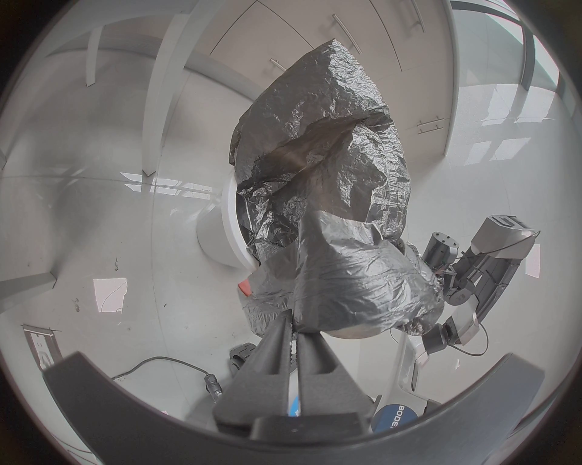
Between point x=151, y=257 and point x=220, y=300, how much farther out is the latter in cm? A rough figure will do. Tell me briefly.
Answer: Along the optical axis, point x=220, y=300 is offset behind point x=151, y=257 by 11 centimeters.
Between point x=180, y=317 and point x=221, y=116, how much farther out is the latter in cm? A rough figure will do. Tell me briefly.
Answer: Along the optical axis, point x=221, y=116 is offset behind point x=180, y=317 by 14 centimeters.
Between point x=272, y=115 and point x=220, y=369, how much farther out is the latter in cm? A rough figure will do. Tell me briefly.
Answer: Along the optical axis, point x=220, y=369 is offset behind point x=272, y=115 by 19 centimeters.
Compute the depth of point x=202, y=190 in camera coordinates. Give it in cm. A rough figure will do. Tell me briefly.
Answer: From where the picture was taken, point x=202, y=190 is about 38 centimeters away.
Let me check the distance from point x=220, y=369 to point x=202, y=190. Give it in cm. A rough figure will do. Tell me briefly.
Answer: The straight-line distance between point x=220, y=369 and point x=202, y=190 is 50 centimeters.
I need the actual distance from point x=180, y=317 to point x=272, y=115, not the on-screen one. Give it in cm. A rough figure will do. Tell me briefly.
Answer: The distance of point x=180, y=317 from point x=272, y=115 is about 42 centimeters.
